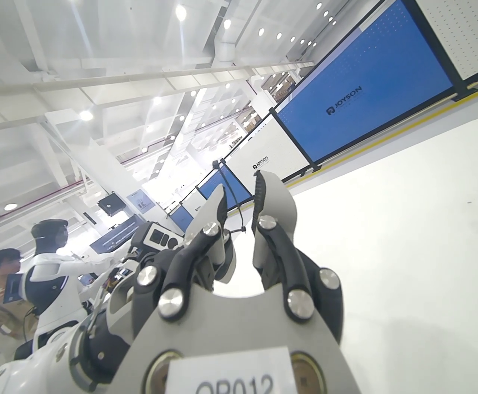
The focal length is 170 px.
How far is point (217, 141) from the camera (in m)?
6.010
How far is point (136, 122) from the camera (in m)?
3.937
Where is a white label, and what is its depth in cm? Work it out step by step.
Location: (264, 371)
Endpoints: (168, 370), (292, 370)
Apparent span = 292 - 168 = 124 px
Real span ≈ 3.3 cm
Distance = focal length · real span / apparent span = 170 · 3.3 / 124 = 4.5 cm
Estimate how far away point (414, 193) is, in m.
0.269
